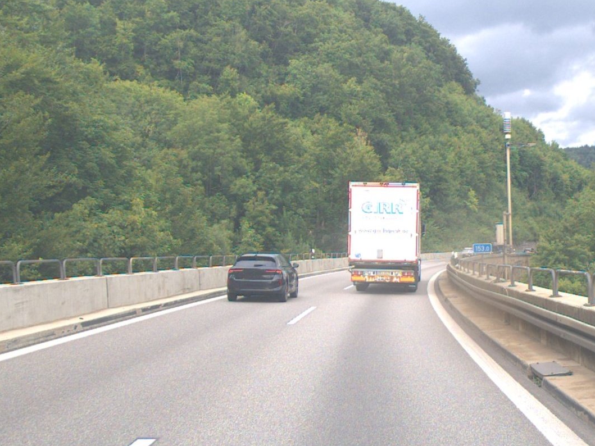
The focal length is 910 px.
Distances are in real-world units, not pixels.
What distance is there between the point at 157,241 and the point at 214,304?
637 centimetres

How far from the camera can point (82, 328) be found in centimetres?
1750

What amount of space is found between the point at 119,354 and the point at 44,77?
46.2 ft

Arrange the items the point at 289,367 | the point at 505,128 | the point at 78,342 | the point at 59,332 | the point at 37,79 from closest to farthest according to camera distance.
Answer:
1. the point at 289,367
2. the point at 78,342
3. the point at 59,332
4. the point at 505,128
5. the point at 37,79

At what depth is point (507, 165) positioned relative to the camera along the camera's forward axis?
20137 millimetres

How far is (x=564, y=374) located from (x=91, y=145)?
2678cm

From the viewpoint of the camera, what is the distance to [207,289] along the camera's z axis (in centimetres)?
3055

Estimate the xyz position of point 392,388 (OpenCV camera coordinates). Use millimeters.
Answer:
(1077, 1796, 10232)

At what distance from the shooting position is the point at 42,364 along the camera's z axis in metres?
12.4

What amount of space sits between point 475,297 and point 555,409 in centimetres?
1656

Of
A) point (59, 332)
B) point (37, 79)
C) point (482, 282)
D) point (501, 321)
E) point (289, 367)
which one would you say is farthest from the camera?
point (37, 79)

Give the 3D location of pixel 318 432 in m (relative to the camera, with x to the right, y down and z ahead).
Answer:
(0.18, 1.70, 7.69)

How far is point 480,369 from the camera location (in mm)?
11830

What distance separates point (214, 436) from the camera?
302 inches

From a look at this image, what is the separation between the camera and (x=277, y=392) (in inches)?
392

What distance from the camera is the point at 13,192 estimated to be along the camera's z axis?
74.6 ft

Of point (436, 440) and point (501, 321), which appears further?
point (501, 321)

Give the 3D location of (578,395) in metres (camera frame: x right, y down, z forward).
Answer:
(2.82, 1.65, 8.88)

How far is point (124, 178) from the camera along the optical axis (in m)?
33.2

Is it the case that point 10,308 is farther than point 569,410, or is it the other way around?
point 10,308

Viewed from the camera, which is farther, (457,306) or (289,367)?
(457,306)

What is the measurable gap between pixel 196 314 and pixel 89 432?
13808 millimetres

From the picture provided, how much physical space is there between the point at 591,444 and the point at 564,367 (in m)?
3.66
